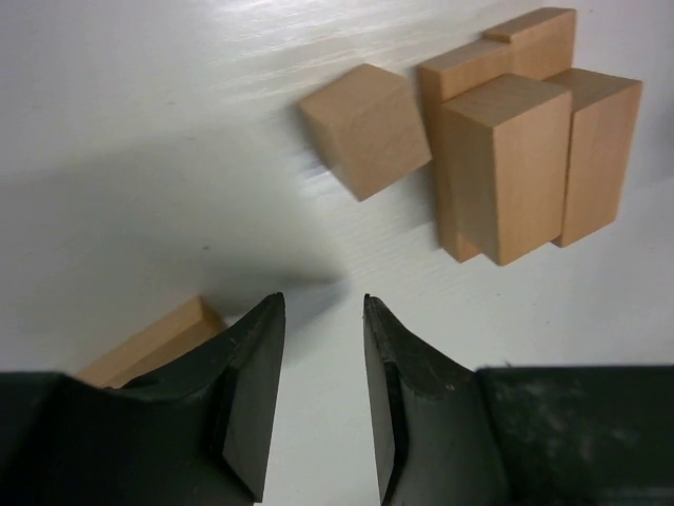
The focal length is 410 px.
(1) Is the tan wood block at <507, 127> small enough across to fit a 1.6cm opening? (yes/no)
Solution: no
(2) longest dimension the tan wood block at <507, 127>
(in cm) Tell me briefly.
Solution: Roughly 5.7cm.
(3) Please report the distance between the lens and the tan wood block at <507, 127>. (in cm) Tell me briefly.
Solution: 10.5cm.
